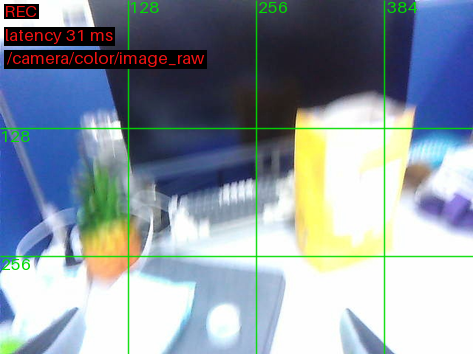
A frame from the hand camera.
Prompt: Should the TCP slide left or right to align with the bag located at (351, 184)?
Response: right

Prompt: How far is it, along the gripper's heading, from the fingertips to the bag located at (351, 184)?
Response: 36.4 centimeters

